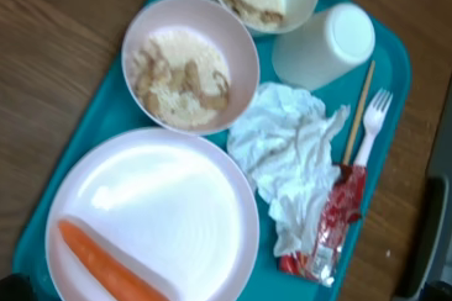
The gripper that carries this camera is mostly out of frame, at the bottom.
Is the napkin at (x=283, y=133) rightward of where the gripper currently is? -> Yes.
Given the gripper's current pointing direction, how far ahead of the fingertips is the red wrapper at (x=314, y=265)? Use a full sentence. -> To be level with the red wrapper at (x=314, y=265), the gripper must still advance 0.230 meters.
Question for the scene: gripper goes 0.68 meters ahead in its facing direction — is the napkin at (x=283, y=133) still beyond it? -> No.
